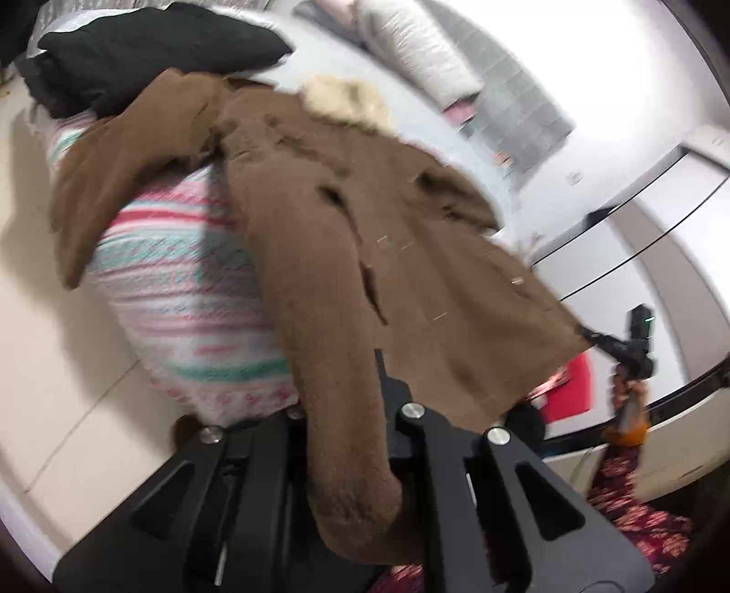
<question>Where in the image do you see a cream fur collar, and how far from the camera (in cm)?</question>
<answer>(341, 98), 46.1 cm</answer>
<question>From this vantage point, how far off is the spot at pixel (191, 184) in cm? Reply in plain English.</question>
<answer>The camera is 21.1 cm from the spot at pixel (191, 184).</answer>
